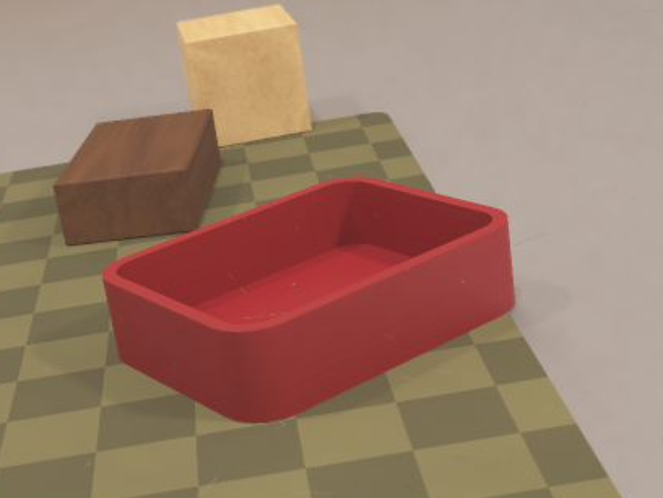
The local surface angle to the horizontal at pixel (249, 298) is 0 deg.
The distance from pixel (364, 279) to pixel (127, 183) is 6.4 inches.
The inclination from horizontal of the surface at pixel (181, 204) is 90 deg.
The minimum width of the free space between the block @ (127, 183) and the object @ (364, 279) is 2.6 inches.
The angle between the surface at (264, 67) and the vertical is 0 deg.
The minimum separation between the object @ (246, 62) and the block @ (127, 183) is 1.0 inches.
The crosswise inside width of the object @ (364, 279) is 3.0 inches.
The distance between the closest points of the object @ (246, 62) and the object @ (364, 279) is 6.4 inches.
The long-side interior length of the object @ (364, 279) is 3.8 inches.
